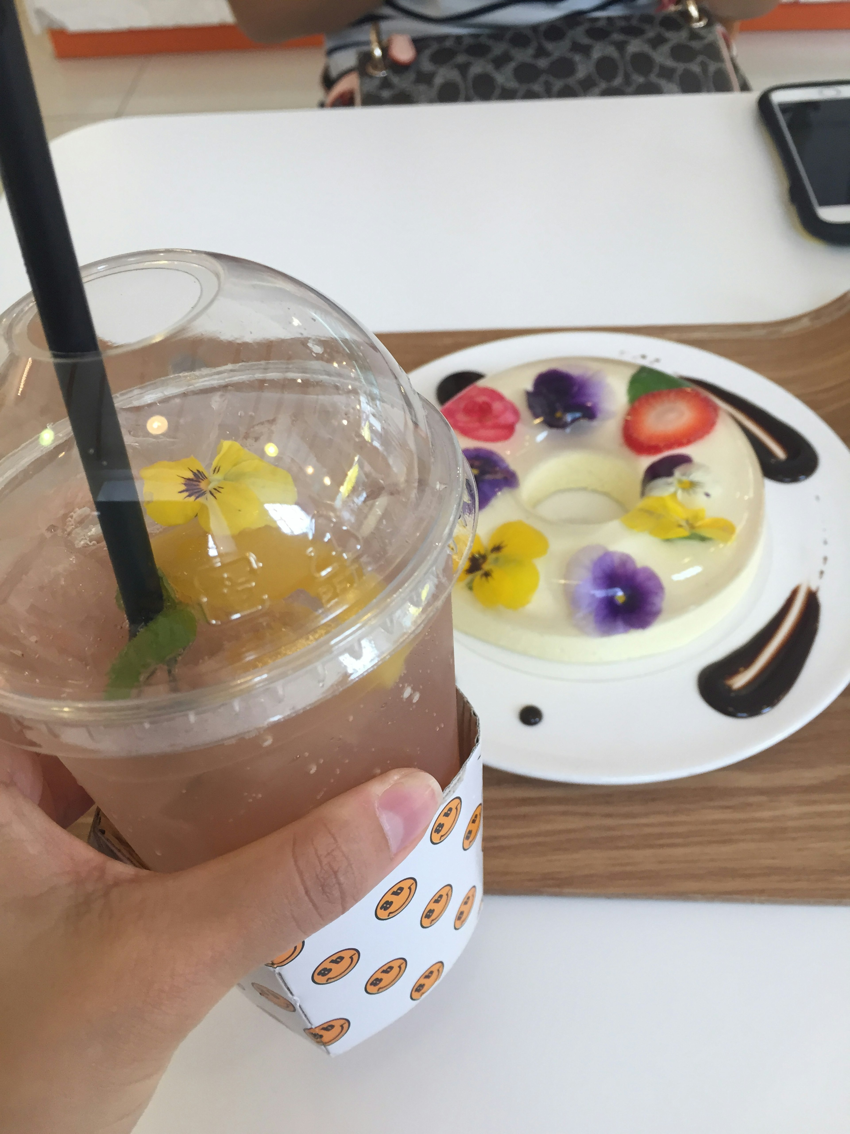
<question>Find the depth of the yellow pansy flower located at column 217, row 491. Give it in m.</question>
<answer>The camera sees the yellow pansy flower located at column 217, row 491 at a depth of 0.300 m.</answer>
<question>What width must the gripper clear to close on the strawberry slice on dessert located at column 668, row 420, in m?</question>
<answer>The strawberry slice on dessert located at column 668, row 420 is approximately 0.025 m in width.</answer>
<question>0.07 m wide hole, the purple pansy flower located at column 612, row 592 pass or not</question>
<answer>Yes</answer>
<question>What's the camera's distance to the purple pansy flower located at column 612, row 592, in m?</question>
<answer>Measured from the camera, the purple pansy flower located at column 612, row 592 is 0.455 m away.</answer>
<question>How do the yellow pansy flower located at column 217, row 491 and the chocolate sauce swoosh located at column 767, row 437 compare in size? Which is bigger?</question>
<answer>In reality, between the yellow pansy flower located at column 217, row 491 and the chocolate sauce swoosh located at column 767, row 437, the bigger object is the chocolate sauce swoosh.</answer>
